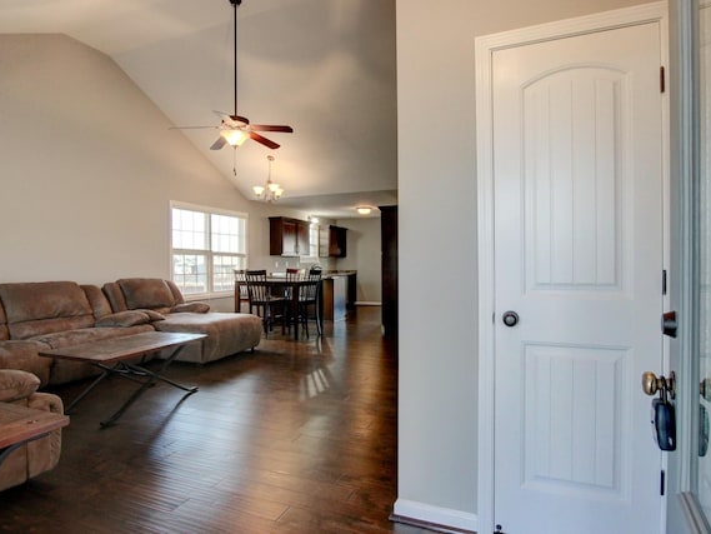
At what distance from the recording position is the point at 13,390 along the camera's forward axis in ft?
6.67

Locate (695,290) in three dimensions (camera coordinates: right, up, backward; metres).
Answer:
(0.54, -0.04, -0.65)

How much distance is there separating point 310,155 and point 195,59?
78.6 inches

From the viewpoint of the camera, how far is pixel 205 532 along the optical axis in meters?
1.71

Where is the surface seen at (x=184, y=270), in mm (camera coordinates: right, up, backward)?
(-2663, -58, -6369)

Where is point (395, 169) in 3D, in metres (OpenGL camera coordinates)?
(0.62, 1.50, -6.25)

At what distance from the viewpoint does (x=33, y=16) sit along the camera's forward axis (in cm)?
369

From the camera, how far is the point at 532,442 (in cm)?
163

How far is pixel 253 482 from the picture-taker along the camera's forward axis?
210cm

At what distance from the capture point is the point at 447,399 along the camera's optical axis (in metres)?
1.75

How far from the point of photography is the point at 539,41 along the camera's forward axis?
5.24 feet

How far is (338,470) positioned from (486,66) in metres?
2.09

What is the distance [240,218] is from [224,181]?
737 mm

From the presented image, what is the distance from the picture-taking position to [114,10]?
13.2ft

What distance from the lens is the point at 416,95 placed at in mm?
1794

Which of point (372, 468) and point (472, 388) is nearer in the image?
point (472, 388)

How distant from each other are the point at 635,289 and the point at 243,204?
22.5 feet

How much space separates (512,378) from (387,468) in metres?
0.99

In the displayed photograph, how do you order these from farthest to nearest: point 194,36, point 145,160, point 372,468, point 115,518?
point 145,160 → point 194,36 → point 372,468 → point 115,518

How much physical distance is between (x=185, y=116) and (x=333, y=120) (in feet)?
7.08

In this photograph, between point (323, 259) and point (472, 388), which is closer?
point (472, 388)

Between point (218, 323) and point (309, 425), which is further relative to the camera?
point (218, 323)

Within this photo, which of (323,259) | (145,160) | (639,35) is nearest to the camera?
(639,35)
